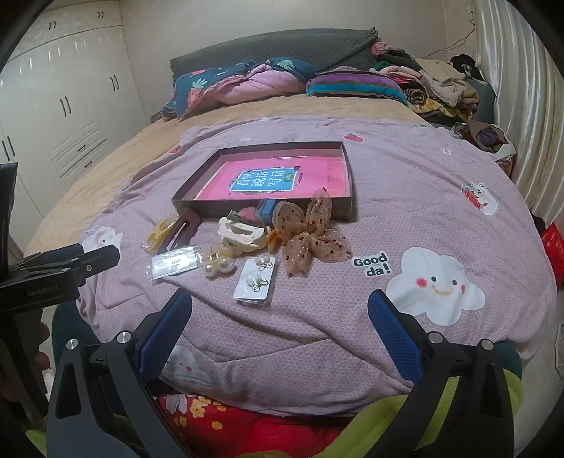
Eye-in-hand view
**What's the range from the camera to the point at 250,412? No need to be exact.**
9 inches

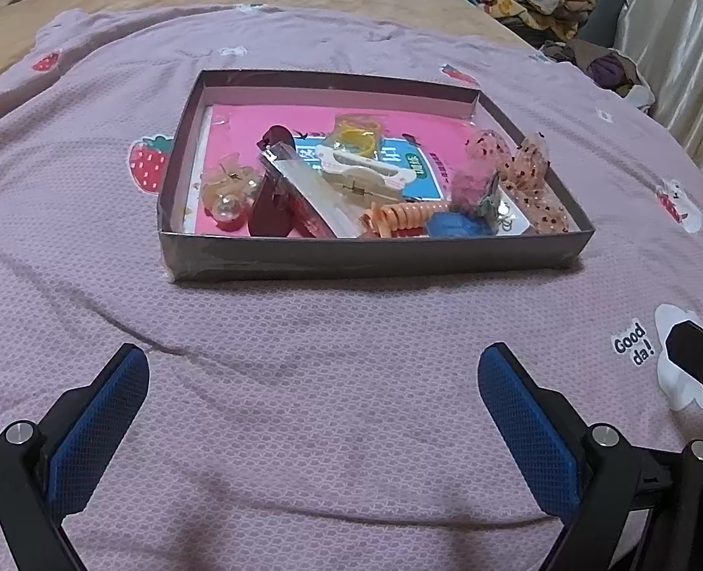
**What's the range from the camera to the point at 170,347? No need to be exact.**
8 inches

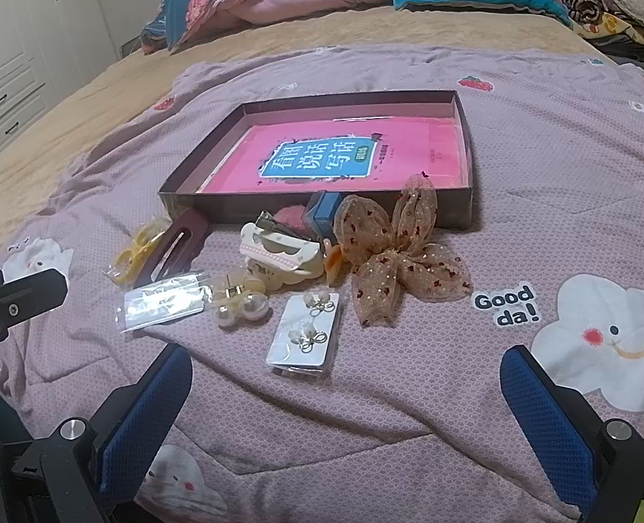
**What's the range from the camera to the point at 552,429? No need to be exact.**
3 inches

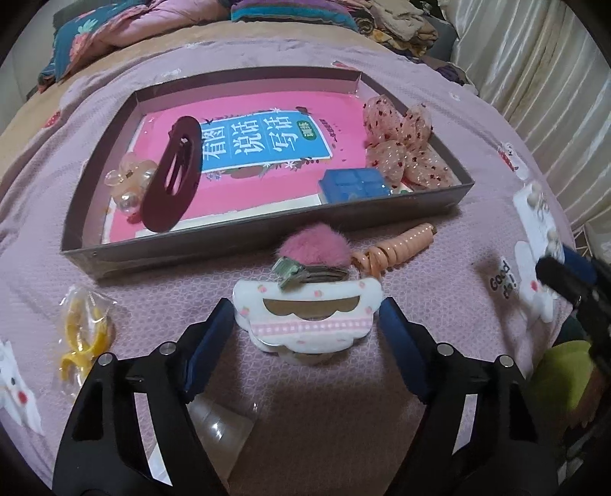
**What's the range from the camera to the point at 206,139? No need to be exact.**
7 inches

